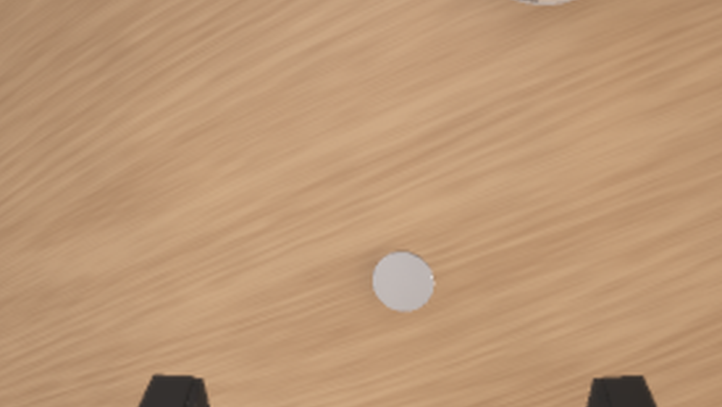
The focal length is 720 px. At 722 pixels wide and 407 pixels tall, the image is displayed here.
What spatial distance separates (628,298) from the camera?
0.699 ft

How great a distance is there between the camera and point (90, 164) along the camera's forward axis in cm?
25.1

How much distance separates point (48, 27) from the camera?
0.802ft

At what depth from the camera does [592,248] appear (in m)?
0.213

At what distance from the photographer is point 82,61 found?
9.58 inches

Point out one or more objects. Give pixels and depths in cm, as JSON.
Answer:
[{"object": "coin", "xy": [403, 282], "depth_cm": 22.8}]

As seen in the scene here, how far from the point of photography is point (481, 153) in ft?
0.708

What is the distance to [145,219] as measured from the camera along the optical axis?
250mm
